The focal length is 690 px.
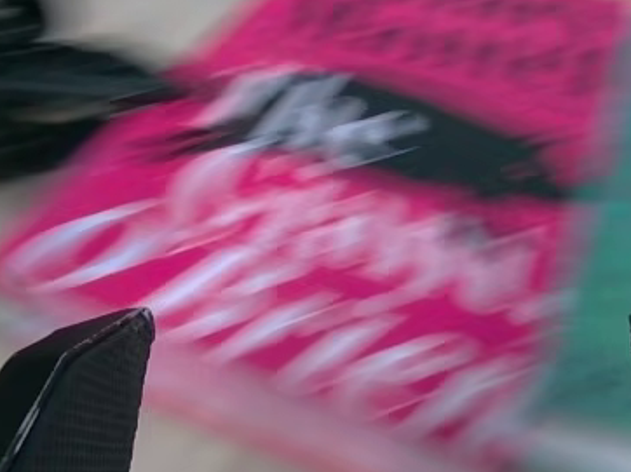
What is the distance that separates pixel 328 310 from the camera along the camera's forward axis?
7.58 inches

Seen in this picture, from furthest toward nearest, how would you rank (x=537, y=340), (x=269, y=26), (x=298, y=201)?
1. (x=269, y=26)
2. (x=298, y=201)
3. (x=537, y=340)

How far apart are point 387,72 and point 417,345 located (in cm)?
12.6

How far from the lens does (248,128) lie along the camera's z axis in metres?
0.24

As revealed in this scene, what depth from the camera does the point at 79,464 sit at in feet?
0.24

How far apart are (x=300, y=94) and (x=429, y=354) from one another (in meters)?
0.12

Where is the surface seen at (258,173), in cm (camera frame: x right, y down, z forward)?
(-1.9, -2.0, 22.7)

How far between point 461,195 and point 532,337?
55 millimetres

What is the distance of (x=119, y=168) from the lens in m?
0.23

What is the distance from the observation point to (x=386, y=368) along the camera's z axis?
0.18 metres

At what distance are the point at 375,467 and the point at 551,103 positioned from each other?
0.478ft

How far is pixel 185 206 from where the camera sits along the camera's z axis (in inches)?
8.58

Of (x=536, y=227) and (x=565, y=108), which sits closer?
(x=536, y=227)

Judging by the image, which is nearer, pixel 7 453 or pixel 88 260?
pixel 7 453

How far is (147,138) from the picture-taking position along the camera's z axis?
9.36 inches

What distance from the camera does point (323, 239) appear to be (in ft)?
0.68

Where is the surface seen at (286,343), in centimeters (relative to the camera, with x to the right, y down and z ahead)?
(-0.8, 3.0, 18.7)

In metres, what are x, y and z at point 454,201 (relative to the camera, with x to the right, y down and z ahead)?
(0.044, -0.011, 0.217)

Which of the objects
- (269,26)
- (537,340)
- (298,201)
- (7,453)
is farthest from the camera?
(269,26)

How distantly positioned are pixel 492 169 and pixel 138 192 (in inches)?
4.57

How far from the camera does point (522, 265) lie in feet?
0.65

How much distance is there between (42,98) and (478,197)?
159mm

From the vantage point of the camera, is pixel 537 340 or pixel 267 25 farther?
pixel 267 25
